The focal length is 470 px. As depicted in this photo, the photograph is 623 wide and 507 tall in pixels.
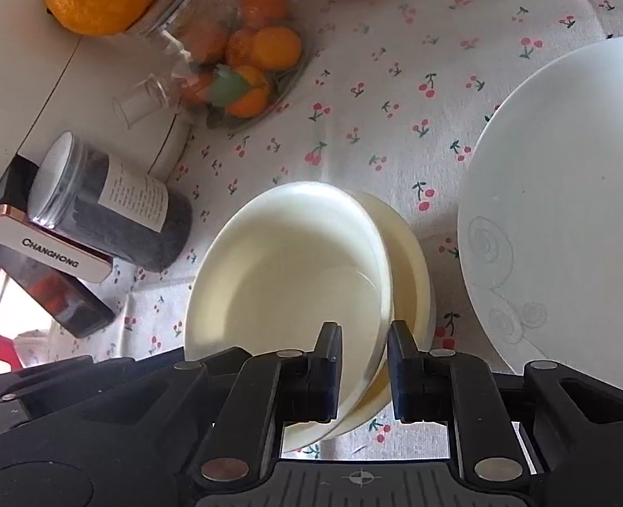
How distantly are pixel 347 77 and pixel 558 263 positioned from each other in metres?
0.203

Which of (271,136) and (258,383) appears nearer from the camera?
(258,383)

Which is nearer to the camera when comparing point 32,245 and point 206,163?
point 32,245

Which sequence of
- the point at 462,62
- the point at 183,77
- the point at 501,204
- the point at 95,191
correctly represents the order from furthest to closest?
the point at 183,77 > the point at 95,191 > the point at 462,62 > the point at 501,204

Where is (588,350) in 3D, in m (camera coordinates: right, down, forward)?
(0.107, 0.040, 0.157)

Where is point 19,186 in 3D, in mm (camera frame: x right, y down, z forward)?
(-229, -46, 309)

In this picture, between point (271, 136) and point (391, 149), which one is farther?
point (271, 136)

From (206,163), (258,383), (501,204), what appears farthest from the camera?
(206,163)

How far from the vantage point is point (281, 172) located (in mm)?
312

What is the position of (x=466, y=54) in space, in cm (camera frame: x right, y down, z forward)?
(9.5, -12.3, 25.9)

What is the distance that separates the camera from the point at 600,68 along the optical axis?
0.550ft

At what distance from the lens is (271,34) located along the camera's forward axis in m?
0.320

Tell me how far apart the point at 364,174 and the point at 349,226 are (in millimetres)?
108

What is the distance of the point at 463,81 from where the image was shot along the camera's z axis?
254 mm

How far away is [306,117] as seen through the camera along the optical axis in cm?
31.4

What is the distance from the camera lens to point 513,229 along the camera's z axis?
7.03 inches

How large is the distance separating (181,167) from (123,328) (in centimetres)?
14.8

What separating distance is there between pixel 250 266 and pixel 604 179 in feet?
0.537

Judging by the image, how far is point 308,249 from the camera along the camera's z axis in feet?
0.645

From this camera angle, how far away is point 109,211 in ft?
0.995

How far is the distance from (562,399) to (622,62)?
0.172m

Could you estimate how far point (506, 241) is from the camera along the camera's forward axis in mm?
177

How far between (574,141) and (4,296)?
1.824 metres
